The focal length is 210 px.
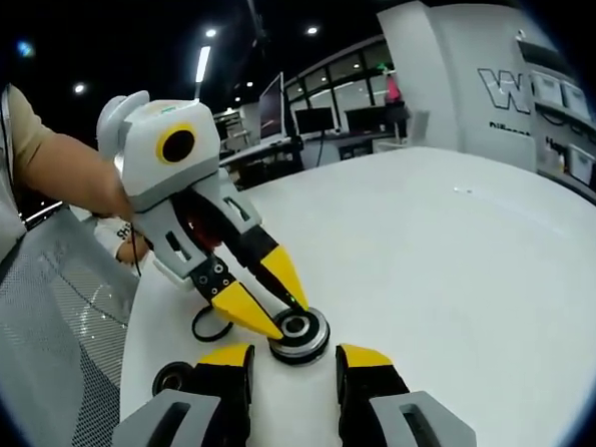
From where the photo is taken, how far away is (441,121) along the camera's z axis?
5.022 feet

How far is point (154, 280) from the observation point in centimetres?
25.0

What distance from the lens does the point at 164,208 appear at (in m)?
0.130

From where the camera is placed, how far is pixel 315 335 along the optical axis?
12.1cm

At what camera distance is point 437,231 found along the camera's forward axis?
23.0 centimetres

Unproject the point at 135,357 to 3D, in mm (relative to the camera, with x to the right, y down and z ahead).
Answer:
(-156, 124, 127)

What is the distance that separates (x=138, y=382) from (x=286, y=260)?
17.2 centimetres

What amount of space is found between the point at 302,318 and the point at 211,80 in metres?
4.425

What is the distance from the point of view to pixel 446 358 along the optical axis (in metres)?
0.093

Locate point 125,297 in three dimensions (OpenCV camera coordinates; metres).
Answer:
(-0.259, 0.104, 0.225)

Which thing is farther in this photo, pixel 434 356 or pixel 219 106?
pixel 219 106

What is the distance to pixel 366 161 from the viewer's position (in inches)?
26.73

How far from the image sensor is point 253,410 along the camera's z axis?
0.090m

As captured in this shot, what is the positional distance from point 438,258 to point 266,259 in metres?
0.175

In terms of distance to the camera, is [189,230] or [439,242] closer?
[189,230]

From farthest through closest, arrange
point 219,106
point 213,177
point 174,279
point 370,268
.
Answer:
point 219,106, point 370,268, point 213,177, point 174,279

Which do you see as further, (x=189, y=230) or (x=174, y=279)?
(x=189, y=230)

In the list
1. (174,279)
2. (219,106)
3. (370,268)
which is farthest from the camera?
(219,106)

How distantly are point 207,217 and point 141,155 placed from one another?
80mm

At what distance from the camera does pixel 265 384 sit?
0.108 metres

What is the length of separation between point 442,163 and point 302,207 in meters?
0.523

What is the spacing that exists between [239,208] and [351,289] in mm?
116

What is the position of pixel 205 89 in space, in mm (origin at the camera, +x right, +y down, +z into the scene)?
(-1803, -2716, 3334)
